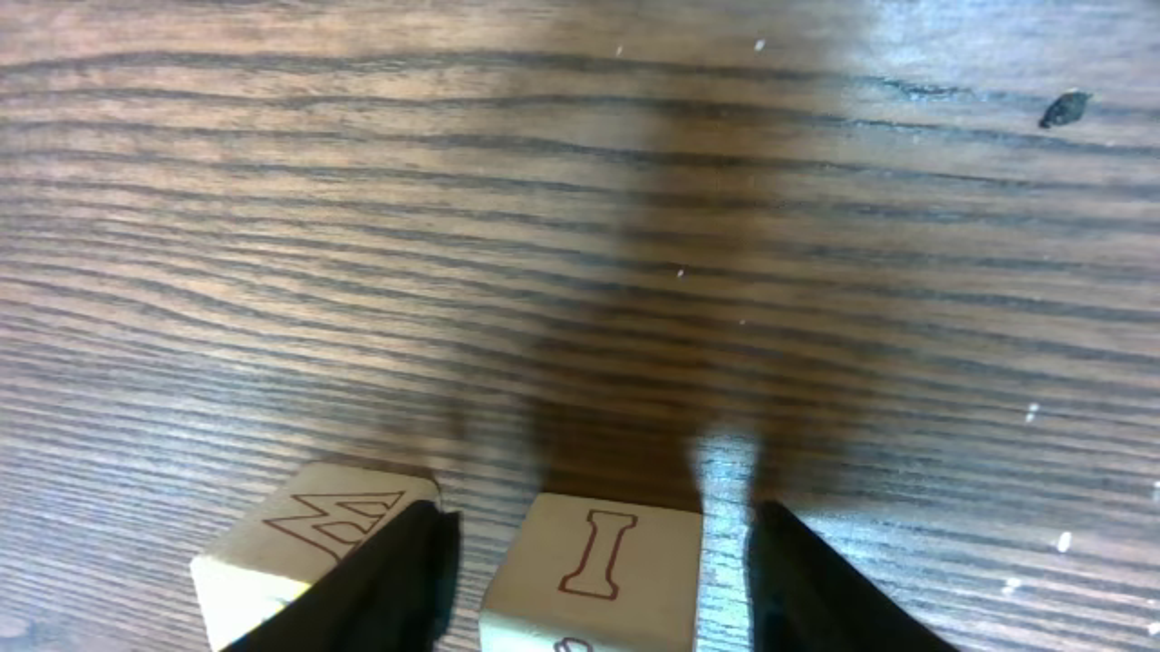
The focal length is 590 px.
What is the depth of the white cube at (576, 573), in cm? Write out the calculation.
Actual size ≈ 3.0 cm
Edge pixels: (499, 573), (698, 573)
Apparent size = 698 − 499 = 199 px
Depth = focal length × actual size ÷ apparent size = 590 × 3.0 ÷ 199 = 8.9 cm
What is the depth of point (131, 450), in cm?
13.7
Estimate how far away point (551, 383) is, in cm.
10.3
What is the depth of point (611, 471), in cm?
10.6
